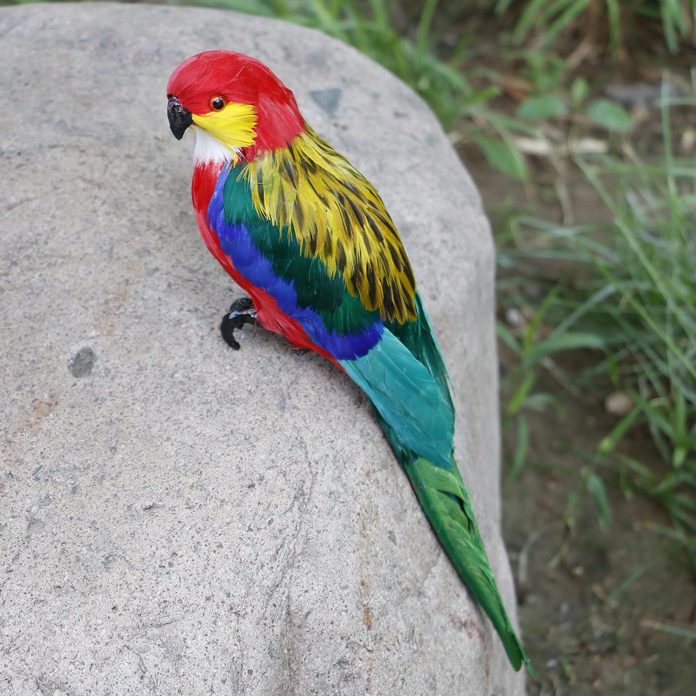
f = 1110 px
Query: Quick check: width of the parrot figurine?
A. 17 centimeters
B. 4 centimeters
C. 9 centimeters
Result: C
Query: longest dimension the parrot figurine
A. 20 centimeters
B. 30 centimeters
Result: B
